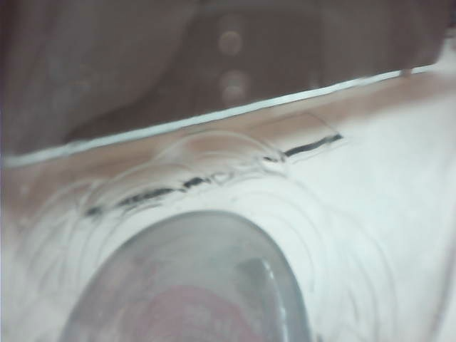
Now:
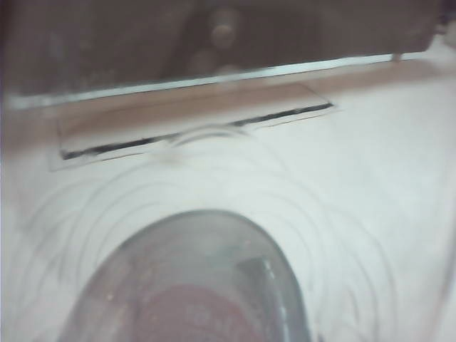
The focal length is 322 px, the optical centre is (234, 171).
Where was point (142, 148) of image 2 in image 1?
[152, 202]
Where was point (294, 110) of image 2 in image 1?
[303, 145]
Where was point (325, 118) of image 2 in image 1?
[335, 152]
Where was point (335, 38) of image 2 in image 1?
[340, 62]
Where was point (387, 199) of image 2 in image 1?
[403, 249]
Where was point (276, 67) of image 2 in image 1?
[282, 96]
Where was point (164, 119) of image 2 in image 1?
[173, 166]
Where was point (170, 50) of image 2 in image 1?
[175, 93]
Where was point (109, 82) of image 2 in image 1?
[117, 130]
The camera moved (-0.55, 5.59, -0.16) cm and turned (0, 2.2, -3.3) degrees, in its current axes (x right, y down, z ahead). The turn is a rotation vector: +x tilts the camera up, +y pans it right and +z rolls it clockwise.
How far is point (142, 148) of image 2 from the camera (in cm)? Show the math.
Match in image 1: (152, 202)
Lens distortion: small
Without the rotation = (152, 202) rotated by (0, -2.2, 3.3) degrees = (137, 197)
Parallax in y = 197 − 148 = 49 px
Pixels from centre = 197 − 171 = 26 px
Depth = (focal length × move down − pixels from centre × move ahead) / parallax = (322 × 5.59 − 26 × (-0.16)) / 49 = (1799.98 − (-4.16)) / 49 = 1804.14 / 49 = 36.8 cm
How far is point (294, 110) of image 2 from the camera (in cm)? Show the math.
Match in image 1: (303, 145)
Lens distortion: small
Without the rotation = (303, 145) rotated by (0, -2.2, 3.3) degrees = (292, 149)
Parallax in y = 149 − 110 = 39 px
Pixels from centre = 149 − 171 = -22 px
Depth = (focal length × move down − pixels from centre × move ahead) / parallax = (322 × 5.59 − (-22) × (-0.16)) / 39 = (1799.98 − 3.52) / 39 = 1796.46 / 39 = 46.1 cm
